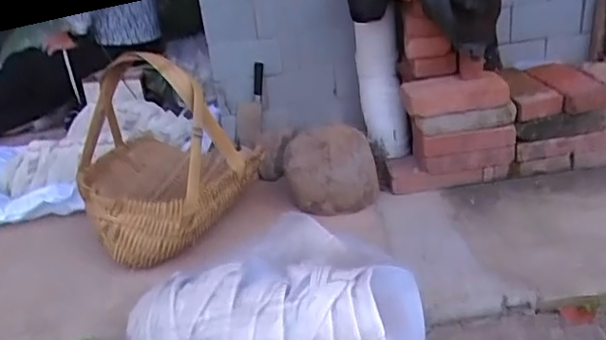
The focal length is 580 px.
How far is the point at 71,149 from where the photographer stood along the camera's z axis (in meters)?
1.643

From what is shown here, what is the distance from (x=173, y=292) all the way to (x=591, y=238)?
1020 mm

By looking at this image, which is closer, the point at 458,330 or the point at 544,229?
the point at 458,330

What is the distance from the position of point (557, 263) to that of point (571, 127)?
33.0 centimetres

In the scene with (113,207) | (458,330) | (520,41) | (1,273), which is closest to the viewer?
(458,330)

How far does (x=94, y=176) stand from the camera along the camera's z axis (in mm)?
1455

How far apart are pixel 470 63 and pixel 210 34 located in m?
0.749

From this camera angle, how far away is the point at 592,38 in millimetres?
1652

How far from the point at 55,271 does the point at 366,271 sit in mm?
798

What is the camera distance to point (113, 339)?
117.6cm

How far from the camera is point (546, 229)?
4.601 feet

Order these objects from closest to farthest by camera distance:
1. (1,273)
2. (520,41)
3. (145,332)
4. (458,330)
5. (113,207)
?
(145,332)
(458,330)
(113,207)
(1,273)
(520,41)

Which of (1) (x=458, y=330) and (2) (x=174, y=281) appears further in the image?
(1) (x=458, y=330)

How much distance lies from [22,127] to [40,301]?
102.1 cm

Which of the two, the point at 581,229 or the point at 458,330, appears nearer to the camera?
the point at 458,330

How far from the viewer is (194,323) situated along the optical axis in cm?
82.5

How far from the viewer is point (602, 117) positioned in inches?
56.73

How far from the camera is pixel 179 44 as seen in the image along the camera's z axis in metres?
1.855

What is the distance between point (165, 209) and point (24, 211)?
517 millimetres

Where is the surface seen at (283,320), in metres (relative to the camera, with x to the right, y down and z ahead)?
(-0.026, 0.204, 0.788)

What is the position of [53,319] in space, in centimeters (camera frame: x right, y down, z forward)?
(-52.6, 31.6, 122.8)

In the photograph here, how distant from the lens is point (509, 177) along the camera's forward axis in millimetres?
1515

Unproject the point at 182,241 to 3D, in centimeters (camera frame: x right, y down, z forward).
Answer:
(-26.3, 15.7, 127.6)
